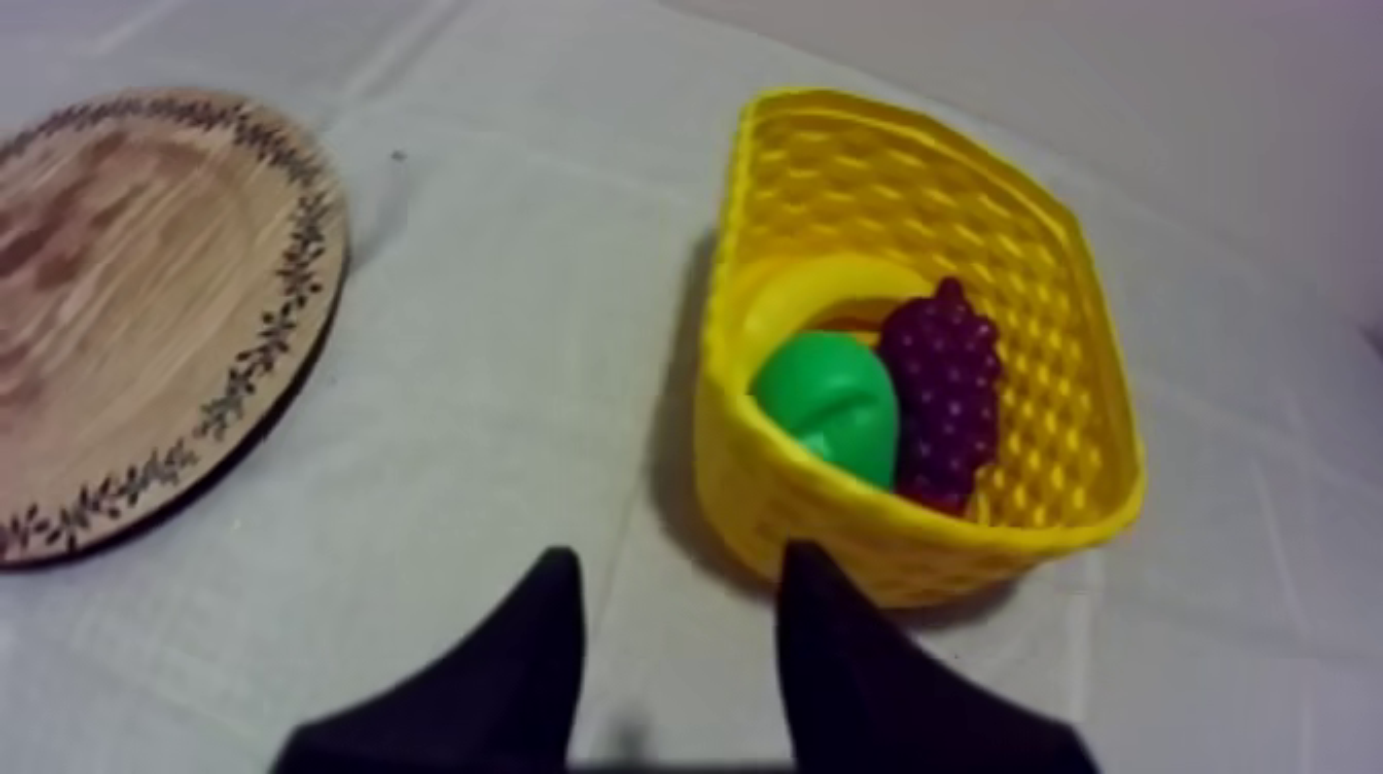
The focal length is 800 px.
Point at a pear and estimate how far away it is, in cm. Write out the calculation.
Position in the image: (828, 402)
Endpoints: (772, 354), (898, 439)
Size in pixels = √((898 − 772)² + (439 − 354)²) = 152 px
Real size ≈ 6.2 cm
Distance from the camera = focal length × real size / size in pixels = 800 × 6.2 / 152 = 32.6 cm
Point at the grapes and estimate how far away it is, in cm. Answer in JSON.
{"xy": [947, 392], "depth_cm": 34.8}
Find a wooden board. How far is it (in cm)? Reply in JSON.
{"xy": [124, 309], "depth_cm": 30.1}
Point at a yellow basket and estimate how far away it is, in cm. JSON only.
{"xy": [826, 513], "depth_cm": 24.4}
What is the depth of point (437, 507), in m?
0.30
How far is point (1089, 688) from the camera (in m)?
0.33
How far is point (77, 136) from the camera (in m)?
0.34
